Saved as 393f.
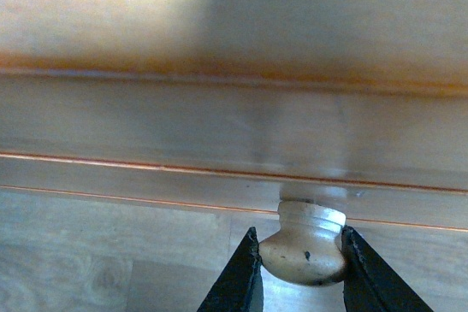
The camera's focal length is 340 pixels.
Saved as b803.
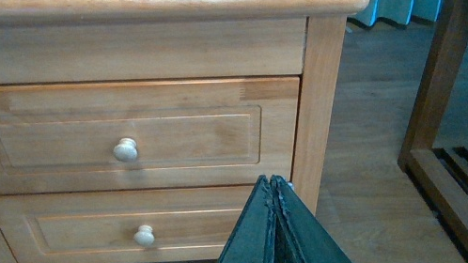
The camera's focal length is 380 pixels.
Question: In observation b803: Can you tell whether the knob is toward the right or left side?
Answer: Left

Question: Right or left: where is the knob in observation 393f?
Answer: Right

